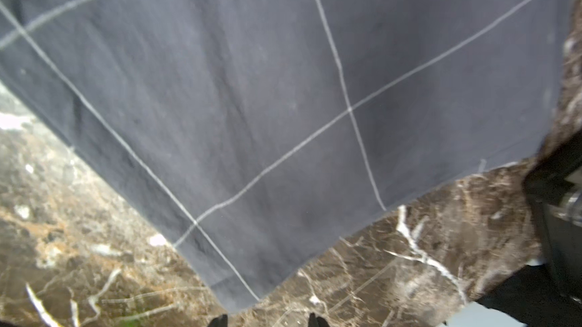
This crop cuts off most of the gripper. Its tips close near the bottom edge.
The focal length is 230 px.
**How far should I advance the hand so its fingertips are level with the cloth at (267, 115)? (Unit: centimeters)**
5.0

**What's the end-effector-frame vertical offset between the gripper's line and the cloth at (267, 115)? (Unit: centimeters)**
up: 7.2

